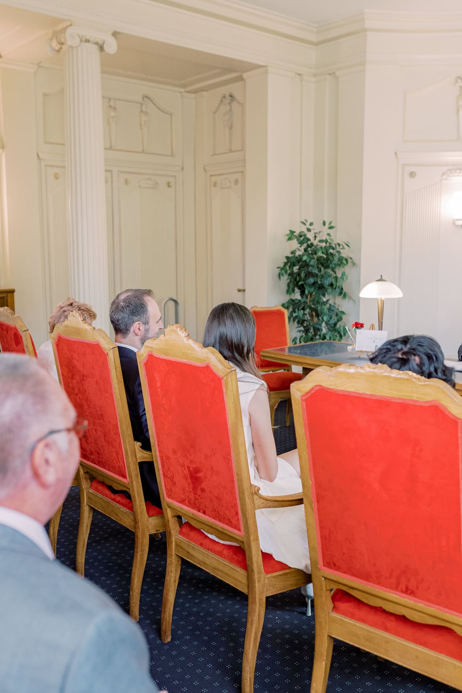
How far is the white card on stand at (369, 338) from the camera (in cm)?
443.8
